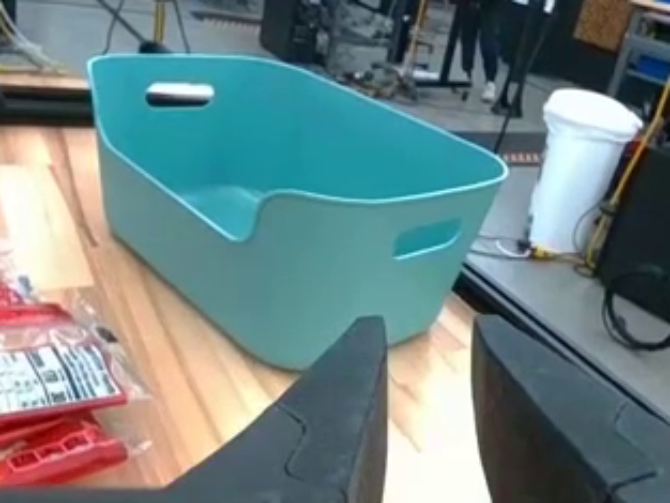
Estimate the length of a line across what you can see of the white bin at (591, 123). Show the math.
Physical size ≈ 68.1 cm
Edges: (531, 243), (603, 95)
Size in the image = √((603 − 531)² + (243 − 95)²) = 165 px
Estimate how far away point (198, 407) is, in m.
0.36
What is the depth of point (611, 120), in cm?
265.7
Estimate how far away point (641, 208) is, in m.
2.47
